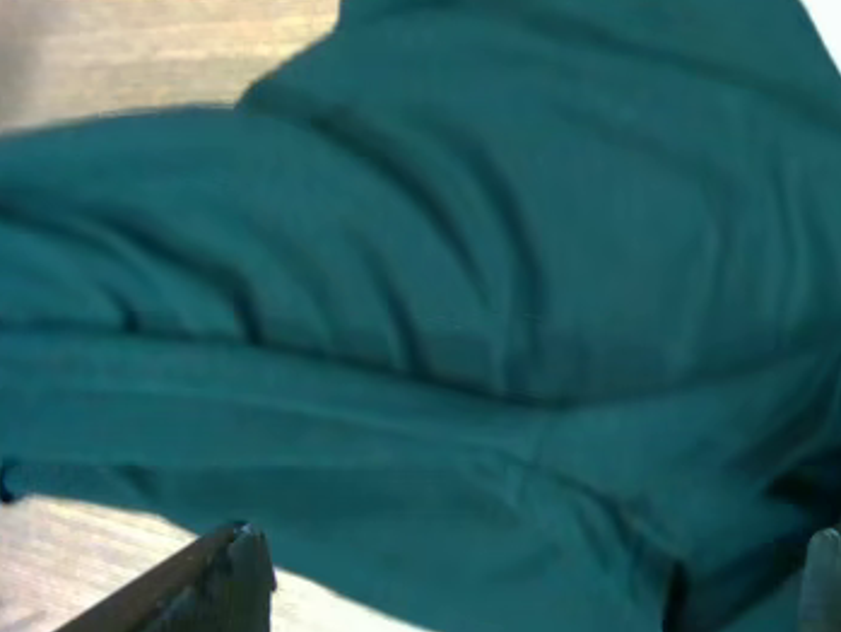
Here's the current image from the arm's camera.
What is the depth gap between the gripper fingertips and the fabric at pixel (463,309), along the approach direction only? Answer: 24.3 cm
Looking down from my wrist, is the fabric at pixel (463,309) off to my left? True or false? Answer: True
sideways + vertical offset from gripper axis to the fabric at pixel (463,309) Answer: 3.4 cm to the left / 8.8 cm down
